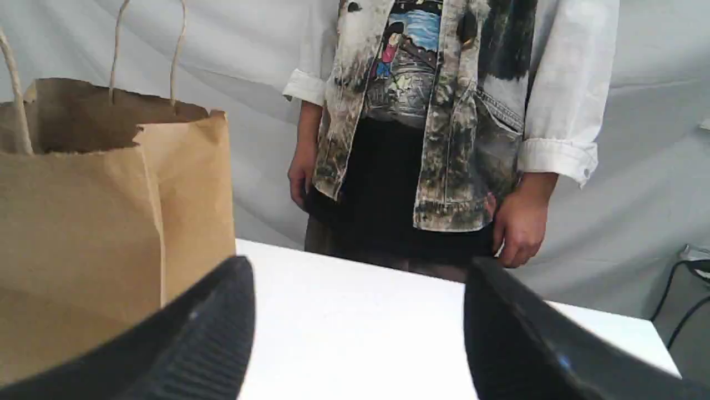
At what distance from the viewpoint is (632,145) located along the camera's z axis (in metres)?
0.885

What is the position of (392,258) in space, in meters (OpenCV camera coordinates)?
(0.050, 0.129, 0.760)

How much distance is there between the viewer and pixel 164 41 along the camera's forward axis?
3.116ft

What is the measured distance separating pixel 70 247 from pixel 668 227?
0.973m

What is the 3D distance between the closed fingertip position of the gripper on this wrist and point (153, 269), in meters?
0.255

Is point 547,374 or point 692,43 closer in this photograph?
point 547,374

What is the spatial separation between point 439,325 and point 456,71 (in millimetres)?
313

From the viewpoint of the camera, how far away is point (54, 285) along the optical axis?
1.106 ft

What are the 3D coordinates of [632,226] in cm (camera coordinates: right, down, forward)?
(50.4, 10.0, 93.9)

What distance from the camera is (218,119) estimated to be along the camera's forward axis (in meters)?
0.385

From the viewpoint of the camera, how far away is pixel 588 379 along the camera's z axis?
0.067m

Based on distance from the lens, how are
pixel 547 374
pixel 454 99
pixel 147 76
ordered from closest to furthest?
pixel 547 374, pixel 454 99, pixel 147 76

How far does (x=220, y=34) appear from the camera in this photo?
94.3 cm

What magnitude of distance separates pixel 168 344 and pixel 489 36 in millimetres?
629

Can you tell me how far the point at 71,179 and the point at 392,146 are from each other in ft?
1.537

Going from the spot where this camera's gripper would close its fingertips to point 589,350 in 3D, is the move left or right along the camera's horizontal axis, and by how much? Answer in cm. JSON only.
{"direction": "right", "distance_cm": 3.4}

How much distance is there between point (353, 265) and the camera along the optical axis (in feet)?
2.167

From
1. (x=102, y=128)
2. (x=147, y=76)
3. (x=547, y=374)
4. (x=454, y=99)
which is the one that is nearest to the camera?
(x=547, y=374)

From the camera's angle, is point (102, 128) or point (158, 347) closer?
point (158, 347)

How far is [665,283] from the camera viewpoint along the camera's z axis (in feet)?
3.224

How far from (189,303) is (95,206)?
0.857ft

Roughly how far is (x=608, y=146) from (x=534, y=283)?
295mm

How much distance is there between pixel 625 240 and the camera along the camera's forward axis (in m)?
0.951

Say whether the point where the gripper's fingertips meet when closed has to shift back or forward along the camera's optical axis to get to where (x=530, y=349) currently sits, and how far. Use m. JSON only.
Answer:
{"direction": "back", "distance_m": 0.039}

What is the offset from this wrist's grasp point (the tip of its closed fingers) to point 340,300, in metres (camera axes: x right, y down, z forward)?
(-0.022, 0.119, 0.464)

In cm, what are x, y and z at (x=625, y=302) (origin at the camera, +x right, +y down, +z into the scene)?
(52.5, 25.6, 100.3)

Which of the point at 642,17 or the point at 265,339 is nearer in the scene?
the point at 265,339
